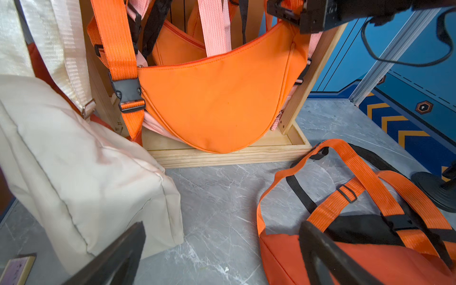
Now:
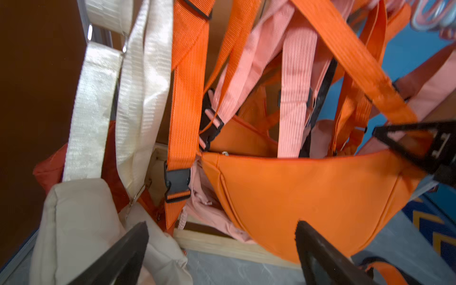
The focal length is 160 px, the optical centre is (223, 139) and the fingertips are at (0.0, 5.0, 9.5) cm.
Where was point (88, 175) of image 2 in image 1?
[19, 73]
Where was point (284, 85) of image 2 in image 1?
out of view
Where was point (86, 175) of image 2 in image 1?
[16, 73]
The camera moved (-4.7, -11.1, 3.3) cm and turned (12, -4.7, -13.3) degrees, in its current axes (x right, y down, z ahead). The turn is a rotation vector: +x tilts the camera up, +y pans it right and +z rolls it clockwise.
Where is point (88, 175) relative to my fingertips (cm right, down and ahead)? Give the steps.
In image 1: (19, 73)
Lens distortion: small
Corrected for the turn = (19, 73) rotated by (-12, 4.7, 13.3) degrees = (77, 77)
Disparity in y = 77 - 175 = -98 px
Pixels from centre = 77 - 139 = -62 px
Depth = (focal length * move down - pixels from centre * move ahead) / disparity = (160 * (-11.1) - (-62) * 3.3) / (-98) = (-1776 - (-204.6)) / (-98) = -1571.4 / (-98) = 16.0 cm
Right of the camera ≈ -13.4 cm
Down from the camera ≈ 3.4 cm
Offset = (right, down, depth) - fingertips = (-13.4, 3.4, 16.0) - (0.0, 5.0, 9.5) = (-13.4, -1.6, 6.5) cm
Between the fingers? no
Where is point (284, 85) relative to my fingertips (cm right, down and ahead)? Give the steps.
In image 1: out of view, so can't triangulate
Estimated depth ≈ 22.4 cm
Right of the camera ≈ 8.6 cm
Down from the camera ≈ -7.2 cm
Offset = (right, down, depth) - fingertips = (8.6, -7.2, 22.4) - (0.0, 5.0, 9.5) = (8.6, -12.2, 12.9) cm
Between the fingers? no
